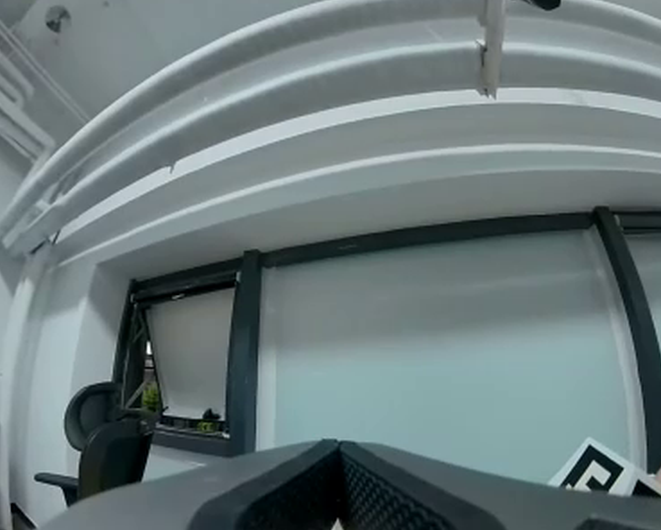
Along the viewing direction, how far away is the surface at (287, 423)?
1) 0.519 metres
2) 1.015 metres

2) 1.015 metres

How far is the surface at (398, 385) from me, looking through this camera?
1) 0.556 metres
2) 0.981 metres
3) 0.315 metres
4) 0.179 metres

2) 0.981 metres

Let me check the distance from the surface at (253, 156) to the surface at (398, 385).
1) 2.093 metres
2) 1.114 metres
3) 3.935 metres

2) 1.114 metres

Distance of the surface at (165, 403) from the lens?
1) 1.484 metres
2) 3.244 metres
3) 0.310 metres
4) 0.679 metres

1) 1.484 metres

distance the surface at (154, 205) and the surface at (165, 403)
1) 2.519 metres
2) 1.254 metres

2) 1.254 metres

What is the distance between the camera and the surface at (253, 156)?
1) 0.657 metres
2) 3.150 metres
3) 1.868 metres
4) 1.108 metres

4) 1.108 metres

The surface at (271, 106) or the surface at (154, 205): which one is nearer the camera?
1) the surface at (271, 106)
2) the surface at (154, 205)

1) the surface at (271, 106)

What is the distance between the camera and the surface at (111, 330)?
1) 1.889 metres
2) 1.343 metres
3) 0.956 metres

2) 1.343 metres

